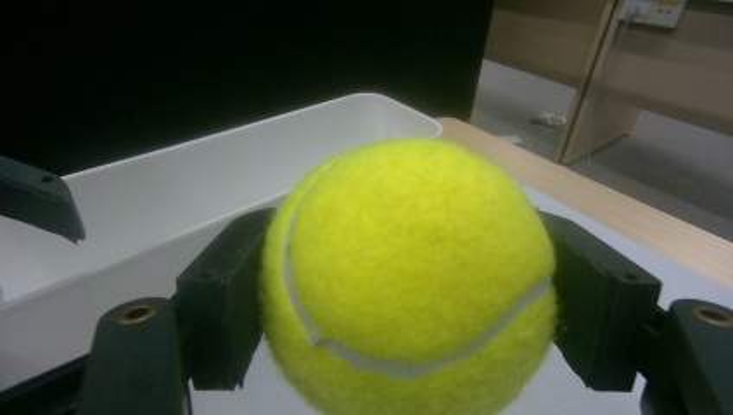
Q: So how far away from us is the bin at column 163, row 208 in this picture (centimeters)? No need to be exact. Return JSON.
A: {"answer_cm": 26}
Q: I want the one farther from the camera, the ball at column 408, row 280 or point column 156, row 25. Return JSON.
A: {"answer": "point column 156, row 25"}
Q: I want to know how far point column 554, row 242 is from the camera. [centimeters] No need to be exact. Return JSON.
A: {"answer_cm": 8}
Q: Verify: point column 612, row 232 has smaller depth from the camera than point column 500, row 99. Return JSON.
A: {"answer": true}
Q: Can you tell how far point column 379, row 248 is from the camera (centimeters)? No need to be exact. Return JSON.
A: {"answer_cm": 7}
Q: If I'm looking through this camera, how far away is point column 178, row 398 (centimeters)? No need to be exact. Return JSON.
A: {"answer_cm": 4}
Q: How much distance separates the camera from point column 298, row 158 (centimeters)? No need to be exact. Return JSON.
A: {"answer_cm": 31}
